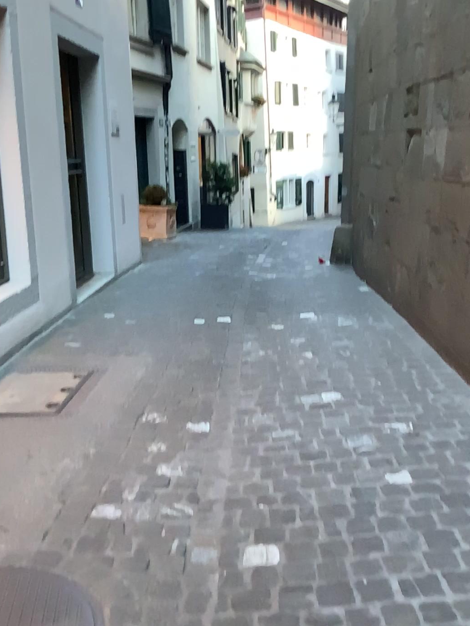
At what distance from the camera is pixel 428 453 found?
2854 millimetres

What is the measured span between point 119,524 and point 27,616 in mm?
505

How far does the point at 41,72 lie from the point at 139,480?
10.4 feet

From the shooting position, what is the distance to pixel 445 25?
4138 mm

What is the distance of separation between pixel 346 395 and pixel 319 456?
0.78m

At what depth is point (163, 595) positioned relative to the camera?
2.06 m

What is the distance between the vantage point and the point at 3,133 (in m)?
4.53

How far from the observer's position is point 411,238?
15.9 feet

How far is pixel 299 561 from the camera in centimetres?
217

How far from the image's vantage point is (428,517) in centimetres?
236

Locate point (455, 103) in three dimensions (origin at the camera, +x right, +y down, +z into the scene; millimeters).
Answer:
(1215, -1153, 3885)

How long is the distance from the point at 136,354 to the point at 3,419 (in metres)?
1.17

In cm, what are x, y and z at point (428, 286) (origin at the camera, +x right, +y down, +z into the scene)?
(120, -16, 441)

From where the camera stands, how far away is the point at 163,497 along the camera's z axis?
2.63m

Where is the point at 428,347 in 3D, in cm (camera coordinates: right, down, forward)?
(118, 21, 438)

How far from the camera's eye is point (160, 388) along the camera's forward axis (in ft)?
12.5

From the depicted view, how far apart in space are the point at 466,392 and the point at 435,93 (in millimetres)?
1923
